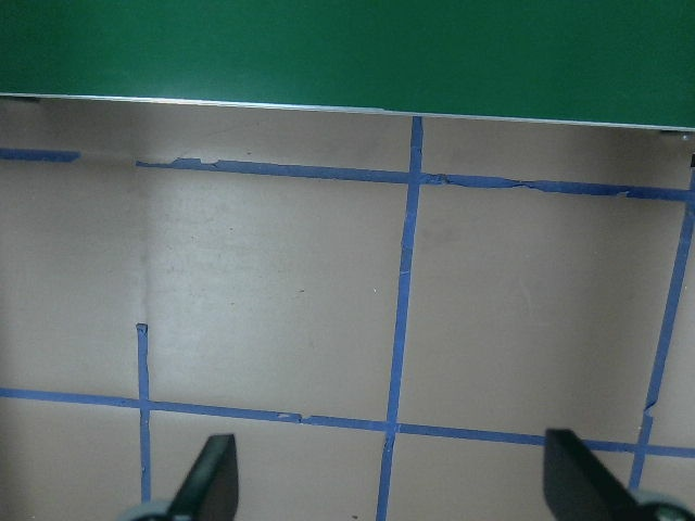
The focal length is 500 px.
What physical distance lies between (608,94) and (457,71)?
10.8 centimetres

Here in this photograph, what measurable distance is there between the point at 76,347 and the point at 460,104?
0.427m

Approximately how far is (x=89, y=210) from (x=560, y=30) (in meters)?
0.424

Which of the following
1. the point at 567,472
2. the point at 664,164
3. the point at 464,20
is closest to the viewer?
the point at 567,472

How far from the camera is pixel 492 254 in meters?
0.454

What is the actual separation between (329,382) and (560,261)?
244 millimetres

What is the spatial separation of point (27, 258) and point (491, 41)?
45.6 cm

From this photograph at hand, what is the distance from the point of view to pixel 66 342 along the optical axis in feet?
1.631

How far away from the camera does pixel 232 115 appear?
443 mm

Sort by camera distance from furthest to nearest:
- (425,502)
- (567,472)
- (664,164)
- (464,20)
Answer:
(425,502), (664,164), (464,20), (567,472)

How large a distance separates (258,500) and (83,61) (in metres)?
0.437

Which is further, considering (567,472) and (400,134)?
(400,134)

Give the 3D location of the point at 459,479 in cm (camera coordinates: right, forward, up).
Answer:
(10.8, 50.1, -22.0)

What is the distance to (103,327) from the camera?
0.491 meters

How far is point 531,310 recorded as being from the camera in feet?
1.518

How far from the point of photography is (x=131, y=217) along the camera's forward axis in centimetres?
46.7

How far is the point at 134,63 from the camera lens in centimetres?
37.0

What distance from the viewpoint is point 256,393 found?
496 millimetres

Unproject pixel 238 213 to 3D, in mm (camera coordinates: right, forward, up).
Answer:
(-104, 461, 43)

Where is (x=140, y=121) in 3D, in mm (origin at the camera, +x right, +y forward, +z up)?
(-189, 449, 124)

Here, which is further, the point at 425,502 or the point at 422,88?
the point at 425,502

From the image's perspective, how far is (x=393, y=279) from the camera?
1.524ft
